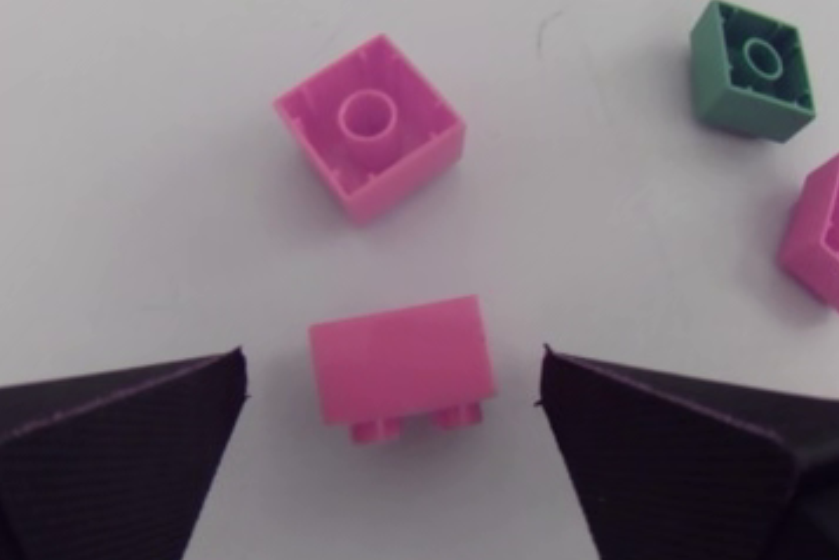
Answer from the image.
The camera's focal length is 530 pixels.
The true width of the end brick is 19 millimetres.
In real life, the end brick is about 30 millimetres long.
